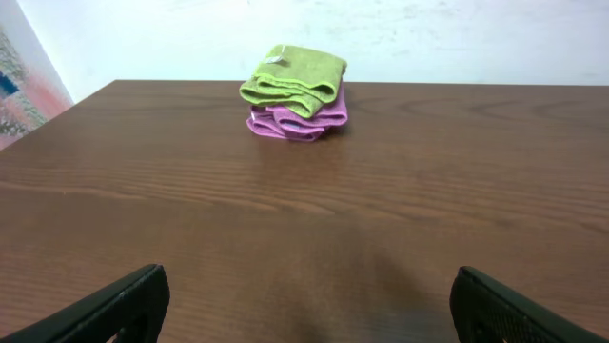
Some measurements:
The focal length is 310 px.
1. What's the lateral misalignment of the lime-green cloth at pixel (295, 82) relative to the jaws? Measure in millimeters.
Left 15 millimeters.
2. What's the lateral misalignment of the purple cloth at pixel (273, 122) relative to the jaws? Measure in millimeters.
Left 46 millimeters.
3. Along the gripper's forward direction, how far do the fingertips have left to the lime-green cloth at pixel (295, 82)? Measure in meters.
0.328 meters.
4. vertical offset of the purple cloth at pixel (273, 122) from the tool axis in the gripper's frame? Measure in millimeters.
Down 54 millimeters.
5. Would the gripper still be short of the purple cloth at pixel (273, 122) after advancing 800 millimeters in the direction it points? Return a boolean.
False
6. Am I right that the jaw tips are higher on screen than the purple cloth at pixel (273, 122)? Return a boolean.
False.
